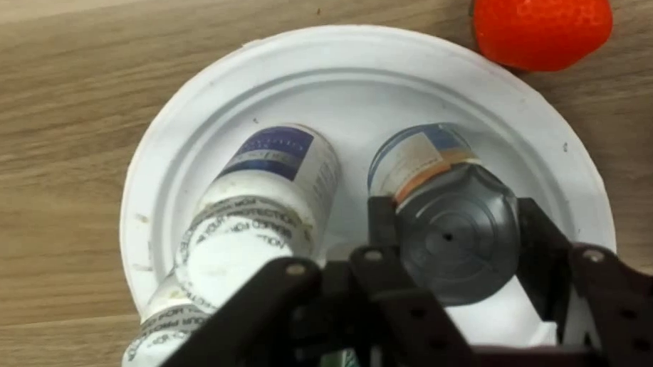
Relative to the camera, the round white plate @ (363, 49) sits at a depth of 19 cm.
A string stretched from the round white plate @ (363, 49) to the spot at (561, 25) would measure 7 cm.
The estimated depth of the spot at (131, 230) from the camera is 24 cm.
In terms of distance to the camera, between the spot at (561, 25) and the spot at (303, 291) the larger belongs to the spot at (561, 25).
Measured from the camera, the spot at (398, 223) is 16 cm away.
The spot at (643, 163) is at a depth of 22 cm.
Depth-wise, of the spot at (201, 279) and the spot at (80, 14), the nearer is the spot at (201, 279).
